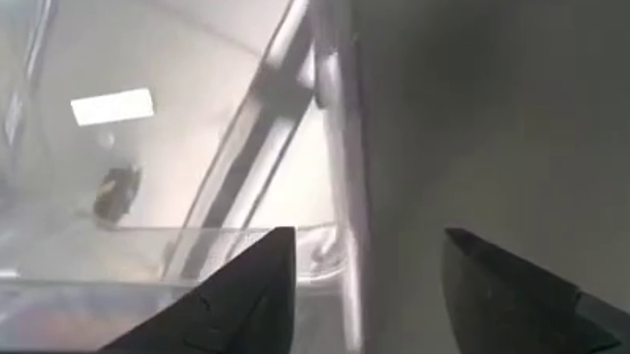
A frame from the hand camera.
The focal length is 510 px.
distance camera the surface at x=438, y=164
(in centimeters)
19.9 centimeters
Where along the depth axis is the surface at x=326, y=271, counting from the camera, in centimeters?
22.5 centimeters
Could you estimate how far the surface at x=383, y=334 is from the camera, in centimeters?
22.9 centimeters
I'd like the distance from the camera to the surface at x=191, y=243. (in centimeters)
24.2 centimeters
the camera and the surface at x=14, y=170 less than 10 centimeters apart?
nope
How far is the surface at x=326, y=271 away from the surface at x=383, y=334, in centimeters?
3.9 centimeters
